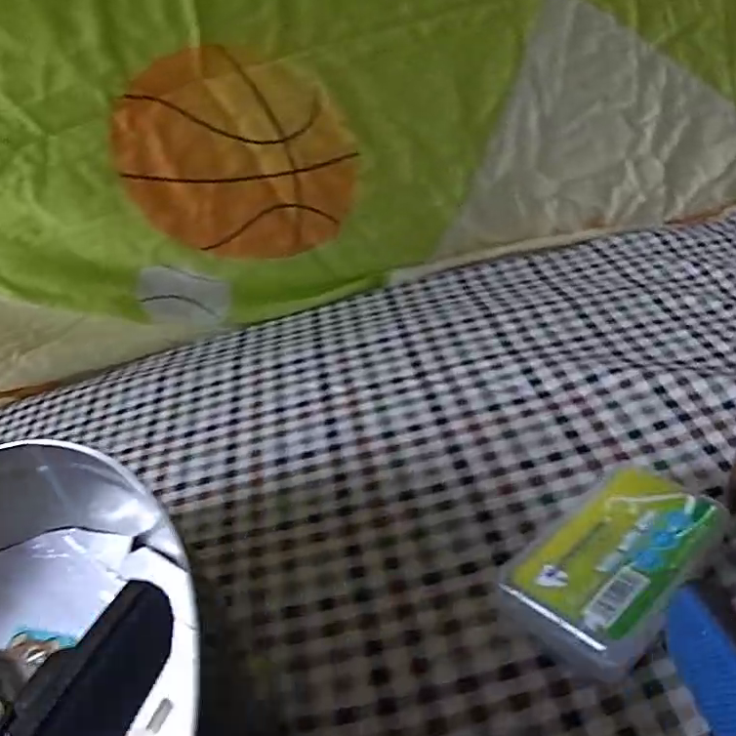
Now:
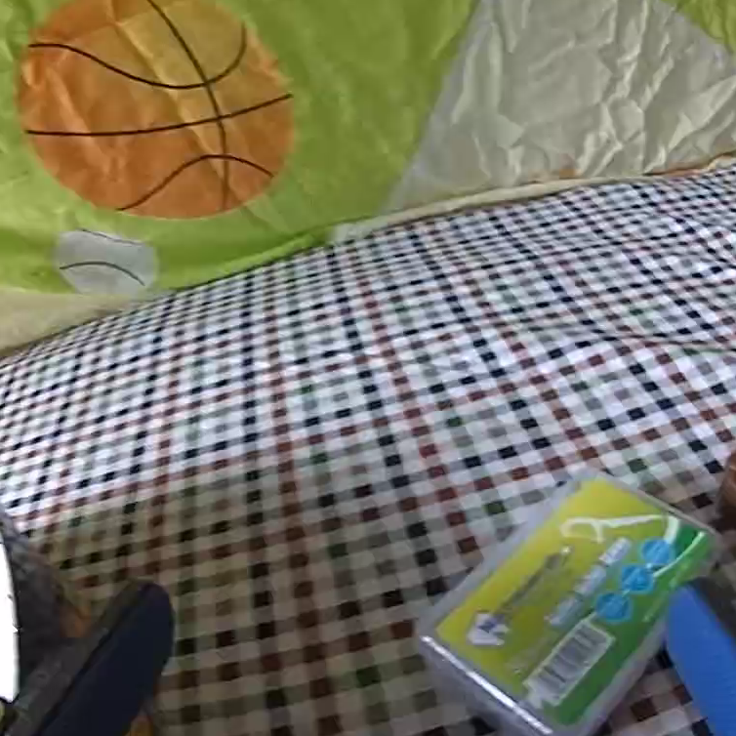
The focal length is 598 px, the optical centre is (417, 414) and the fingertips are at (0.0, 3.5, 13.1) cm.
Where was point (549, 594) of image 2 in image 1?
[597, 550]
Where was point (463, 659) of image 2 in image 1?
[532, 597]
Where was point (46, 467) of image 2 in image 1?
[140, 473]
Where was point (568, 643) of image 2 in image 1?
[614, 583]
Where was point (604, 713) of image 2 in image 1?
[643, 642]
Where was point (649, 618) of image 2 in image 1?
[675, 566]
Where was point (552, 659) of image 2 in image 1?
[602, 594]
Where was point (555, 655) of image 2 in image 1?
[605, 592]
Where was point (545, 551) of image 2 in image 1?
[592, 520]
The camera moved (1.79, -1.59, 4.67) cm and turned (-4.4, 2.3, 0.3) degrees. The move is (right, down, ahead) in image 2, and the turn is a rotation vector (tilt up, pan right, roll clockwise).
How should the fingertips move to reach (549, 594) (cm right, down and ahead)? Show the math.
In image 1: (597, 550)
Lens distortion: small
Without the rotation = (597, 550) rotated by (4.4, -2.3, -0.3) degrees = (569, 500)
Disparity in y = 500 - 594 = -94 px
Pixels from centre = 500 - 414 = 86 px
Depth = (focal length · move down - pixels from centre · move ahead) / disparity = (598 · (-1.59) - 86 · 4.67) / (-94) = (-950.82 - 401.62) / (-94) = -1352.44 / (-94) = 14.4 cm
Right of the camera ≈ 3.3 cm
Down from the camera ≈ 4.5 cm
From the fingertips = (right, down, depth) - fingertips = (3.3, 4.5, 14.4) - (0.0, 3.5, 13.1) = (3.3, 1.0, 1.3) cm
Is that point where the fingertips would close? maybe
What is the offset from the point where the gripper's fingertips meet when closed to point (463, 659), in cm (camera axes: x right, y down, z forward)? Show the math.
In image 1: (532, 597)
Lens distortion: large, but it mostly cancels out here
Without the rotation = (532, 597) rotated by (4.4, -2.3, -0.3) degrees = (506, 546)
Disparity in y = 546 - 659 = -113 px
Pixels from centre = 546 - 414 = 132 px
Depth = (focal length · move down - pixels from centre · move ahead) / disparity = (598 · (-1.59) - 132 · 4.67) / (-113) = (-950.82 - 616.44) / (-113) = -1567.26 / (-113) = 13.9 cm
Right of the camera ≈ 1.1 cm
Down from the camera ≈ 6.0 cm
From the fingertips = (right, down, depth) - fingertips = (1.1, 6.0, 13.9) - (0.0, 3.5, 13.1) = (1.1, 2.5, 0.8) cm
Is that point where the fingertips would close? no
